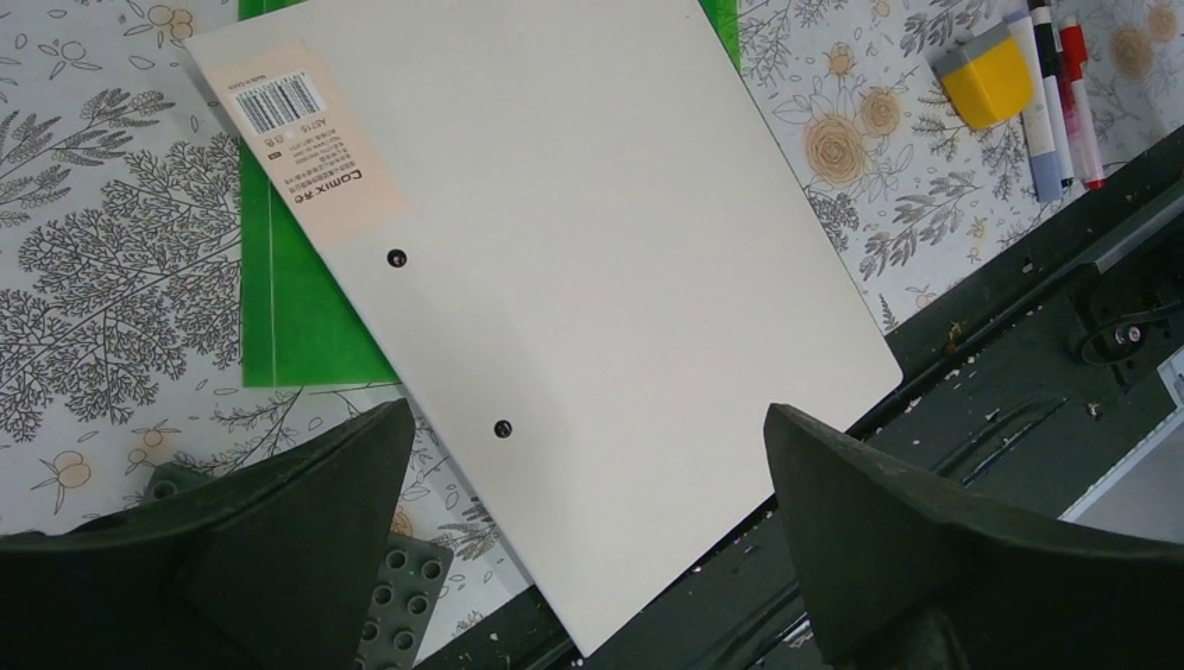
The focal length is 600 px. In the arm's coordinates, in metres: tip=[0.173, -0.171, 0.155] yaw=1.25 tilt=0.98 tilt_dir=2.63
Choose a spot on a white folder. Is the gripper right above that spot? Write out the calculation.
White folder: at (573, 244)
Spot straight below the gripper: (514, 404)
Gap right in the image ≈ 0.027 m
Gap up in the image ≈ 0.074 m
Image right, in the arm's axes = (cos(yaw), sin(yaw)) = (cos(1.25), sin(1.25)) = (0.315, 0.949)
Image up, in the arm's axes = (-sin(yaw), cos(yaw)) = (-0.949, 0.315)
Move = gap right × image right + gap up × image up = 0.027 × (0.315, 0.949) + 0.074 × (-0.949, 0.315) = (-0.062, 0.049) m
Target = tip + move = (0.173, -0.171) + (-0.062, 0.049) = (0.111, -0.122) m
Length of the move = √((-0.062)² + 0.049²) = 0.079 m
Lined up (within 0.02 m)? 0.079 ≥ 0.02, so no
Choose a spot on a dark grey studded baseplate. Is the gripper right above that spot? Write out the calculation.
Dark grey studded baseplate: at (412, 568)
Spot straight below the gripper: (514, 404)
Gap right in the image ≈ -0.042 m
Gap up in the image ≈ -0.074 m
Image right, in the arm's axes = (cos(yaw), sin(yaw)) = (cos(1.25), sin(1.25)) = (0.315, 0.949)
Image up, in the arm's axes = (-sin(yaw), cos(yaw)) = (-0.949, 0.315)
Move = gap right × image right + gap up × image up = -0.042 × (0.315, 0.949) + (-0.074) × (-0.949, 0.315) = (0.057, -0.063) m
Target = tip + move = (0.173, -0.171) + (0.057, -0.063) = (0.230, -0.234) m
Length of the move = √(0.057² + (-0.063)²) = 0.085 m
Lined up (within 0.02 m)? 0.085 ≥ 0.02, so no
